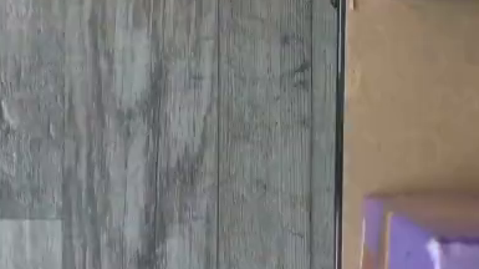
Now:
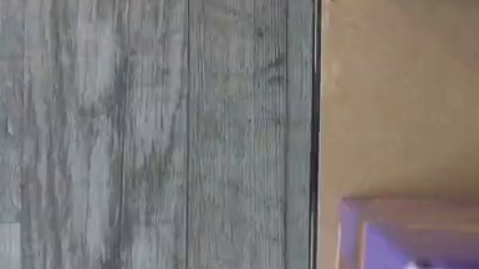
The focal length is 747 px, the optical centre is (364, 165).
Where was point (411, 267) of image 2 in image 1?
[432, 242]
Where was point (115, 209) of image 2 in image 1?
[150, 207]
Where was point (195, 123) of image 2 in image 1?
[225, 126]
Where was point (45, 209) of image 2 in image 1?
[85, 207]
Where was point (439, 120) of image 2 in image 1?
[457, 121]
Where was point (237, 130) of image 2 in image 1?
[264, 131]
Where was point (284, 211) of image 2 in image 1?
[309, 208]
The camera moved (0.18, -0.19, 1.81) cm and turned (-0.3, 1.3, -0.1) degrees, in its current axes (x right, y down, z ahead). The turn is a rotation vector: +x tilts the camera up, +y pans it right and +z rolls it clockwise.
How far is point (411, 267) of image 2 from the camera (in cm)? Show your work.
In image 1: (432, 242)
Lens distortion: small
Without the rotation = (432, 242) rotated by (0.3, -1.3, 0.1) degrees = (415, 238)
Parallax in y = 238 - 267 = -29 px
Pixels from centre = 238 - 165 = 73 px
Depth = (focal length * move down - pixels from centre * move ahead) / parallax = (747 * (-0.19) - 73 * 1.81) / (-29) = (-141.93 - 132.13) / (-29) = -274.06 / (-29) = 9.5 cm
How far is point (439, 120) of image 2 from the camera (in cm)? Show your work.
In image 1: (457, 121)
Lens distortion: small
Without the rotation = (457, 121) rotated by (0.3, -1.3, 0.1) degrees = (440, 117)
Parallax in y = 117 - 120 = -3 px, too small to triangulate
Estimated depth: about 29.9 cm
